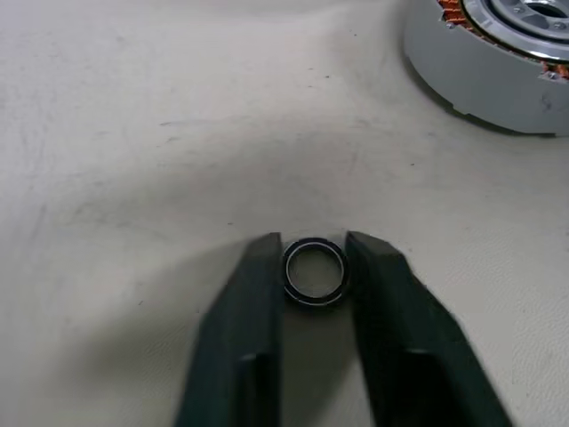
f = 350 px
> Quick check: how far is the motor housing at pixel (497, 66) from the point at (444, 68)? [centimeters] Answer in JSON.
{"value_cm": 1.7}
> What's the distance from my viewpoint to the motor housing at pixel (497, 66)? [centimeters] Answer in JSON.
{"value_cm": 10.5}
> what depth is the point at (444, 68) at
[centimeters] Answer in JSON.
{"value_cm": 11.8}
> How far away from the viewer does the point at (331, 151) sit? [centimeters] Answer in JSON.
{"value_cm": 11.7}
